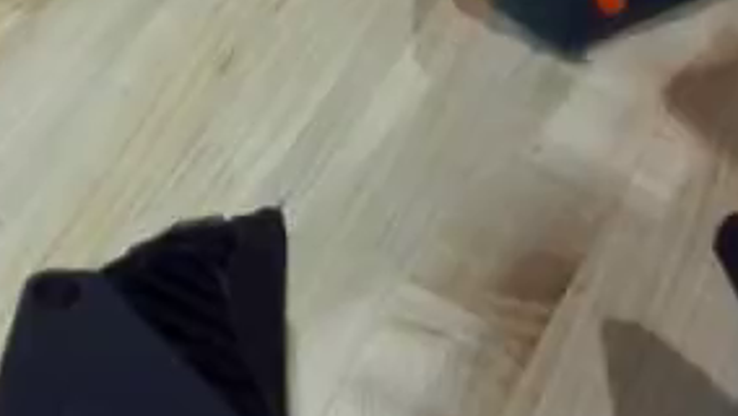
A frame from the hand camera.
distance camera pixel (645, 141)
337 millimeters

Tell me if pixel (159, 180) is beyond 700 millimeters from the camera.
no

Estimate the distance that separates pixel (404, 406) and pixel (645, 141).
125 millimeters

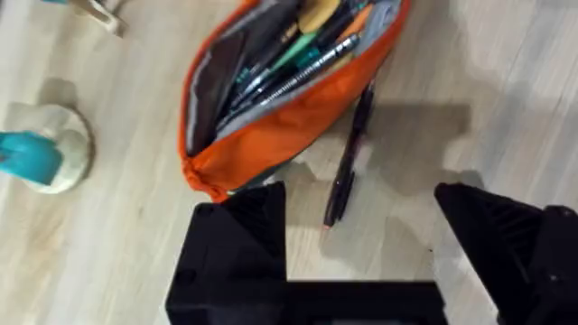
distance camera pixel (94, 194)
364 millimeters

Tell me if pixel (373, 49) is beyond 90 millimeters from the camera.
yes

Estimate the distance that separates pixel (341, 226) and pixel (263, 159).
100 millimeters

